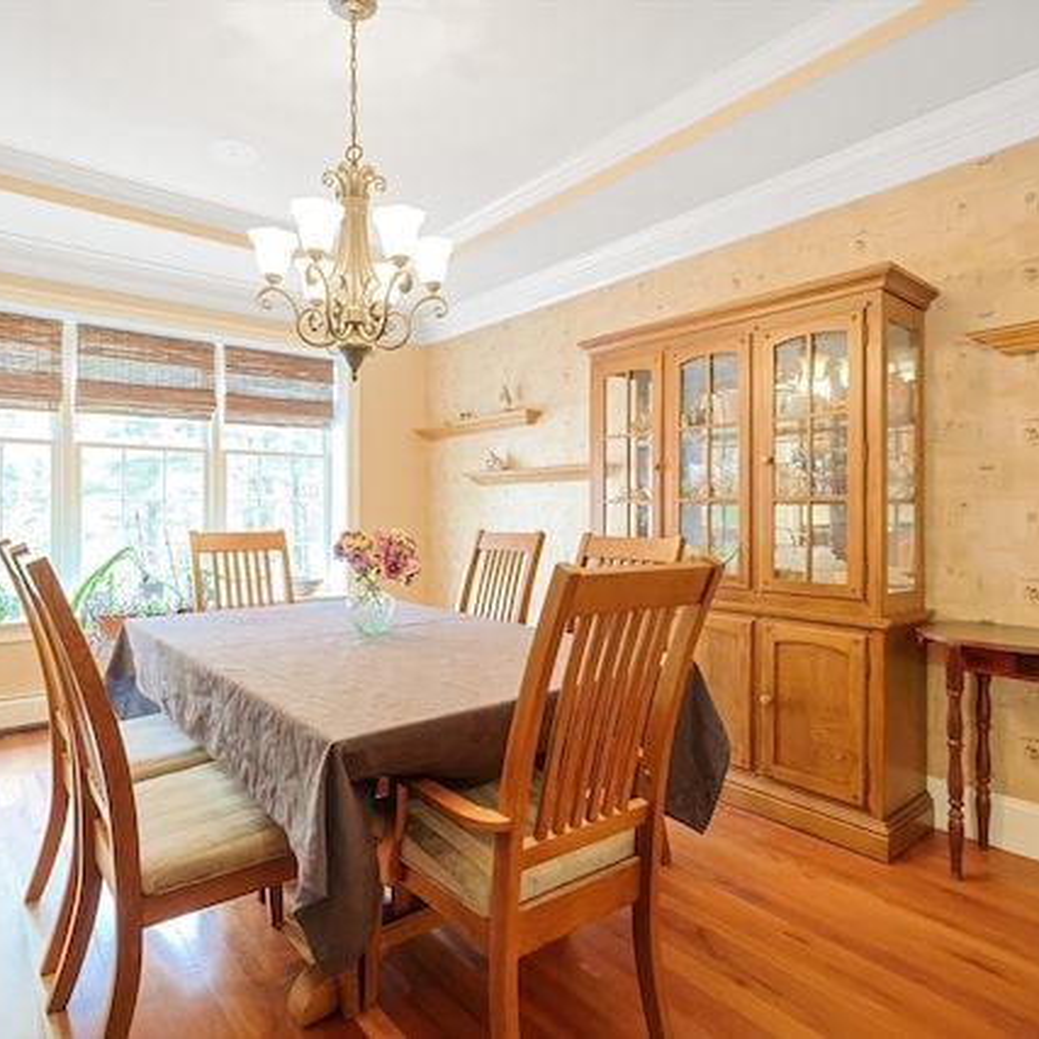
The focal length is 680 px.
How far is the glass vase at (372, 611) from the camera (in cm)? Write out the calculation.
Endpoints: (372, 586), (372, 636)
Physical size ≈ 16.4 cm
Size in the image = 636 - 586 = 50 px
Distance from the camera = focal length · physical size / size in the image = 680 · 16.4 / 50 = 223.0 cm
